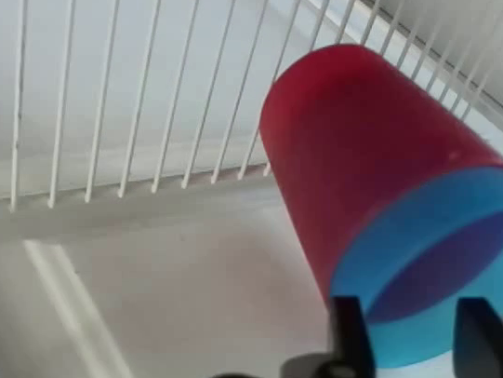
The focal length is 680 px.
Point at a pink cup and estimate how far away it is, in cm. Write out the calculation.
Location: (374, 130)
Opposite edges: (308, 262), (472, 131)
Span in pixels = √((472 - 308)² + (262 - 131)²) = 210 px
Actual span ≈ 6.2 cm
Depth = focal length × actual span / span in pixels = 680 × 6.2 / 210 = 20.1 cm
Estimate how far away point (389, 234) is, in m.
0.182
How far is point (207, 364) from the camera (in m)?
0.223
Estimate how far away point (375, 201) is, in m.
0.185
